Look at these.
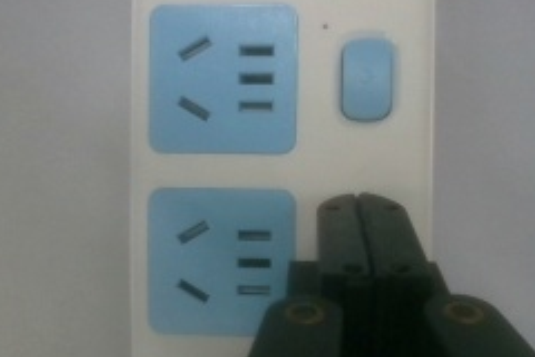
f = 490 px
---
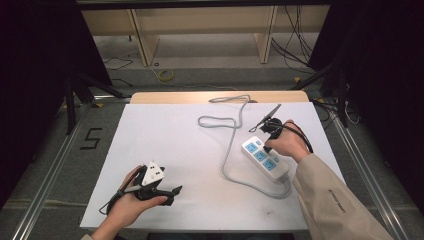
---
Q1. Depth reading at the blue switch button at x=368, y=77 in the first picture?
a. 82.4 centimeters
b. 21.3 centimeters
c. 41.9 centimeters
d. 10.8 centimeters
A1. d.

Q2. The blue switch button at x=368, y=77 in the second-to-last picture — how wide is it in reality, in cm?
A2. 1.1 centimeters

